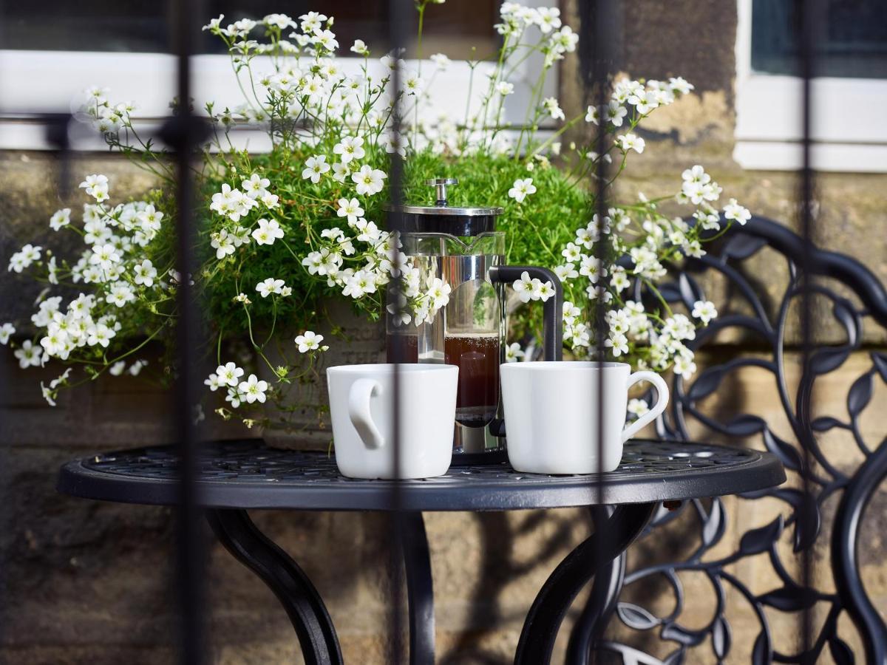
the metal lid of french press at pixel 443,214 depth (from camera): 117.8cm
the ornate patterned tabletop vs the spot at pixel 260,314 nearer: the ornate patterned tabletop
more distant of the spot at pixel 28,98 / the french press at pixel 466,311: the spot at pixel 28,98
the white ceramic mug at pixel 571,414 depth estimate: 110.2cm
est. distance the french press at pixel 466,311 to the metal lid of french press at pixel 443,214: 7.8cm
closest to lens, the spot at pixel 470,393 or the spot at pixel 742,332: the spot at pixel 470,393
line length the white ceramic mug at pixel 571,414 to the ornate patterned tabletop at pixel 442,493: 11.9cm
